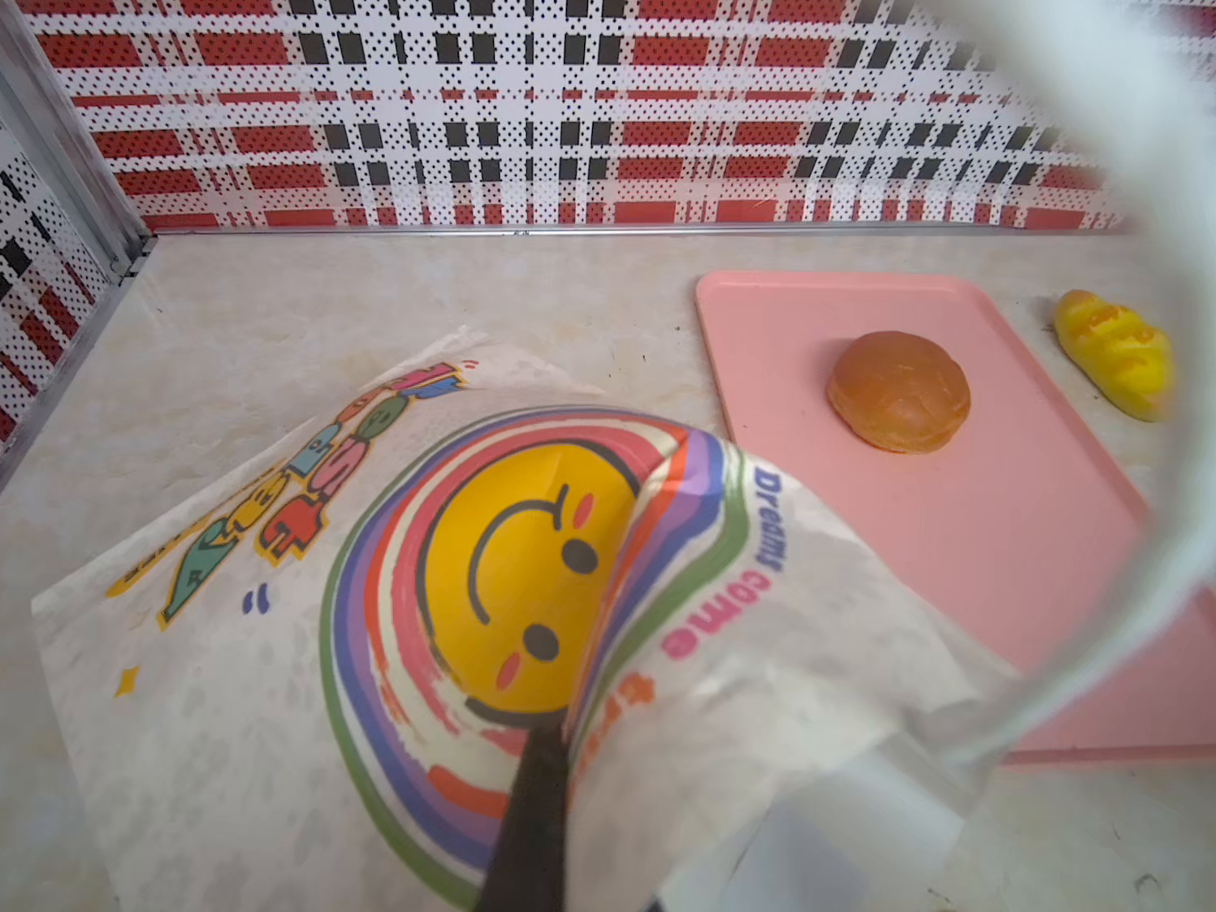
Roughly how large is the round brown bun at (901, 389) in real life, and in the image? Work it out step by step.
Real size ≈ 8.5 cm
Opposite edges: (862, 438), (937, 345)
Size in the image = √((937 − 862)² + (438 − 345)²) = 119 px
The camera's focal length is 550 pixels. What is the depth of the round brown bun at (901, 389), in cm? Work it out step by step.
Distance = focal length × real size / size in the image = 550 × 8.5 / 119 = 39.3 cm
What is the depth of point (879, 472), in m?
0.384
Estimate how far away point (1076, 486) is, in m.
0.385
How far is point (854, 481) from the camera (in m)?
0.378
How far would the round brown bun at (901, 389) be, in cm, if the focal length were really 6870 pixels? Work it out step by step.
Distance = focal length × real size / size in the image = 6870 × 8.5 / 119 = 490.7 cm
